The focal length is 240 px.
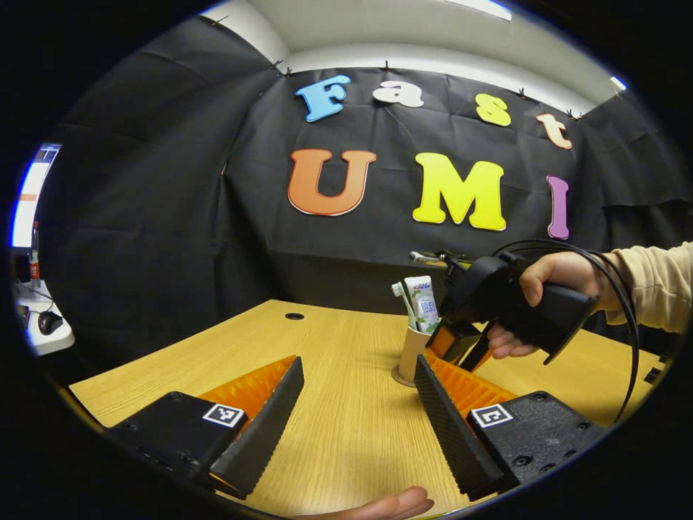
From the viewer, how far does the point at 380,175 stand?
0.733m

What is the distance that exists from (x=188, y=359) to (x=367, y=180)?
0.743 meters

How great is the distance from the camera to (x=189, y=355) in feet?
0.908

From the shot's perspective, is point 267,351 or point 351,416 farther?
point 267,351

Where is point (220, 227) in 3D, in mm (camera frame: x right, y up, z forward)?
(-419, 121, 670)

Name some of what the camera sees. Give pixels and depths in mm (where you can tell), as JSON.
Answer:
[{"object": "cup", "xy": [409, 353], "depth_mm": 302}, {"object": "mouse", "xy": [48, 322]}, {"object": "round coaster", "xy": [400, 380], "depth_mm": 299}]

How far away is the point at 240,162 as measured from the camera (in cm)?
68.2

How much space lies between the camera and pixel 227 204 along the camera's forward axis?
0.683 m

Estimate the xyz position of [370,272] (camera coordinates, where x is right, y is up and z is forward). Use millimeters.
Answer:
(76, -45, 716)

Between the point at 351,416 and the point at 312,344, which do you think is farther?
the point at 312,344

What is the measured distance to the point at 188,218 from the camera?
559 millimetres

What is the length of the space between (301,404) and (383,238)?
1.959 ft

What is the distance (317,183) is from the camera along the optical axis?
28.86 inches

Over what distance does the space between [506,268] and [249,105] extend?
1.068 m

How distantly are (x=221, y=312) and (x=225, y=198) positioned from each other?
1.421 ft

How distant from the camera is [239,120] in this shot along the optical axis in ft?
2.184

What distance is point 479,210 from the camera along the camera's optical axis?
0.704 meters

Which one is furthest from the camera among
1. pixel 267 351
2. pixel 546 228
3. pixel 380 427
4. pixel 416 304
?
pixel 546 228
